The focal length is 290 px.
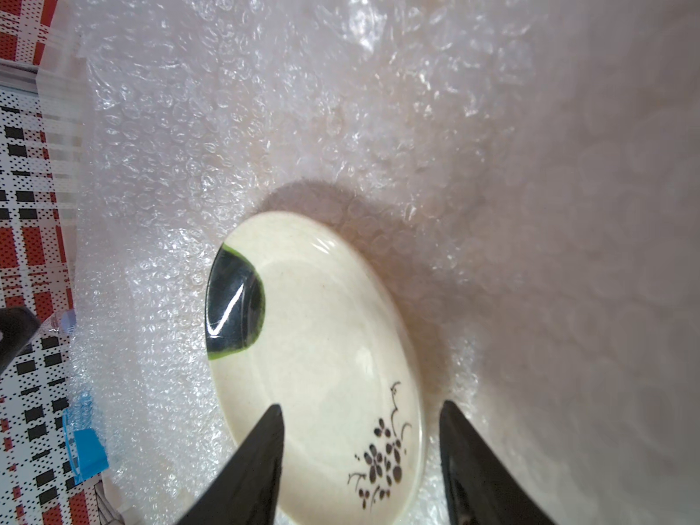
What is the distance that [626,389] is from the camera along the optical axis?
0.275 feet

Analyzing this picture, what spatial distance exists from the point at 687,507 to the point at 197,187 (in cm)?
26.5

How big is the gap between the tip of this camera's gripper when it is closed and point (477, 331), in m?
0.053

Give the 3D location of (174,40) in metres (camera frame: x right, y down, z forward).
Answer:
(-0.125, -0.148, 0.208)

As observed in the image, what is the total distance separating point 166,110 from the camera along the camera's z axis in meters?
0.225

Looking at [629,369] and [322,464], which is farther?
[322,464]

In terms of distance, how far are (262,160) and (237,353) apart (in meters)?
0.115

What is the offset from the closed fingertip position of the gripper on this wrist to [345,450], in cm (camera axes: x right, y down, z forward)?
(-0.4, 4.2, 5.8)

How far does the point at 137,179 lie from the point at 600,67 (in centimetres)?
33.0

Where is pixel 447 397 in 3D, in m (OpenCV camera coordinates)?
(0.039, 0.050, 0.118)

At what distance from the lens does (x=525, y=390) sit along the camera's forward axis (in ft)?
0.328

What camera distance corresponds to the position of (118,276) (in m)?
0.336

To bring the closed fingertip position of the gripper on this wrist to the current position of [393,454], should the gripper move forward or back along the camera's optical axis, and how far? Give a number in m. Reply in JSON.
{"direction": "forward", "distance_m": 0.038}

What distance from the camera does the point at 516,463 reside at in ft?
0.343

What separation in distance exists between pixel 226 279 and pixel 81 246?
1.375 feet

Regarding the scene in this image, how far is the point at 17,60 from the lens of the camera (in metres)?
0.550

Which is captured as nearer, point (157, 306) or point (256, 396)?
point (256, 396)

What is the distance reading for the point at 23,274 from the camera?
22.03 inches

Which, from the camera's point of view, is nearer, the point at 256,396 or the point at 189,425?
the point at 256,396

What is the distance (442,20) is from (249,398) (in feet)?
0.691

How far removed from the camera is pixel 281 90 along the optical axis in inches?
5.93

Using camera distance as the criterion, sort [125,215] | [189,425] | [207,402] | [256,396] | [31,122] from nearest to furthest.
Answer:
[256,396] → [207,402] → [189,425] → [125,215] → [31,122]

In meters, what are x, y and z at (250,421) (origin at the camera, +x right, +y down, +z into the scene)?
(-0.064, 0.096, 0.192)

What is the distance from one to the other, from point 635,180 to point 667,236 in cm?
1.6

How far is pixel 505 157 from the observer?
9.5cm

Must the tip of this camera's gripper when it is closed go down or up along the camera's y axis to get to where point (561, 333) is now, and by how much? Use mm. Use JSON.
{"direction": "up", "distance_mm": 29}

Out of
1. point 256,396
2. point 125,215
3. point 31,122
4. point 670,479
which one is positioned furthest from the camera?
point 31,122
